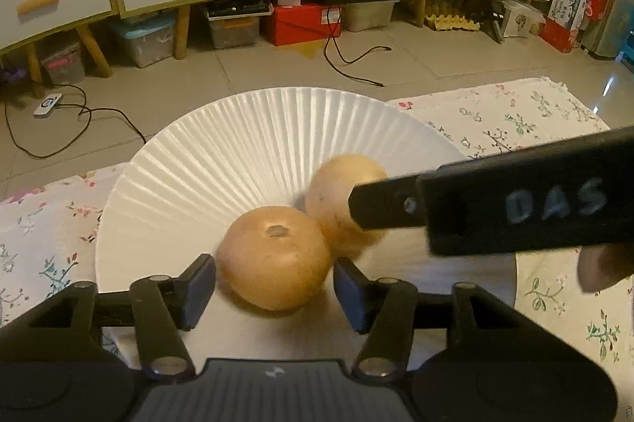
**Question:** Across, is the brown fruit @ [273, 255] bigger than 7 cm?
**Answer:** Nope.

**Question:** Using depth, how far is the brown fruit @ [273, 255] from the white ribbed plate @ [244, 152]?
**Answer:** 8.7 cm.

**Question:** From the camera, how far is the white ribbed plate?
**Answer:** 21.5 cm.

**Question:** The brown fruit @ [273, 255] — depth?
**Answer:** 14.6 cm.

